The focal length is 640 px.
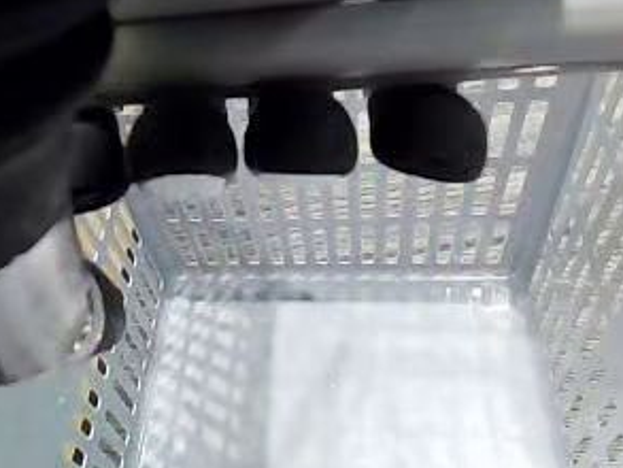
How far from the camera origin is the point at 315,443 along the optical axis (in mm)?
364

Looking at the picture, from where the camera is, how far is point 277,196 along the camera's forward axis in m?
0.364

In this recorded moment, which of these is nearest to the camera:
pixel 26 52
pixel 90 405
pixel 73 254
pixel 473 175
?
pixel 26 52

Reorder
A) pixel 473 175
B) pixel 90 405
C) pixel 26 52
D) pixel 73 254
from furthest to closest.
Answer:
pixel 90 405 → pixel 473 175 → pixel 73 254 → pixel 26 52

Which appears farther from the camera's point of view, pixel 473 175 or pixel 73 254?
pixel 473 175

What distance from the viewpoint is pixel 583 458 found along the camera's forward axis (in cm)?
33.1

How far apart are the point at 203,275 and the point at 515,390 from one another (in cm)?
18.5

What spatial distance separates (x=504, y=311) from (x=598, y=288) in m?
0.092

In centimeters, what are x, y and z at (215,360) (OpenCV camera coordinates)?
(-5.8, 7.6, 39.0)

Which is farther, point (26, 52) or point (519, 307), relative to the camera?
point (519, 307)

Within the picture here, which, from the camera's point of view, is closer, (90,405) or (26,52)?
(26,52)

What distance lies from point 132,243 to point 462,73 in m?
0.310

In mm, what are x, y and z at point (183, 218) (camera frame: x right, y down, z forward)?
(-75, -9, 376)

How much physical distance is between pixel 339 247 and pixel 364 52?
12.42 inches

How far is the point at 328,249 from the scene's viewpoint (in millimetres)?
399

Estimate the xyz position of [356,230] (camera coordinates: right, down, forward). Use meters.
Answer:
(0.024, -0.002, 0.387)

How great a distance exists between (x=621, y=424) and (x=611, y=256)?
0.065 meters

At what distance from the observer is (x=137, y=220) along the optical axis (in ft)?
1.220

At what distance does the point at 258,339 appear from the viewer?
15.66 inches

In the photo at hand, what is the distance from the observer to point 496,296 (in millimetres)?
401

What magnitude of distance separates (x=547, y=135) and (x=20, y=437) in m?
0.263

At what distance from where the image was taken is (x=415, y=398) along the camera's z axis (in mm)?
374

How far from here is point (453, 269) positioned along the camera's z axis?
1.333 feet
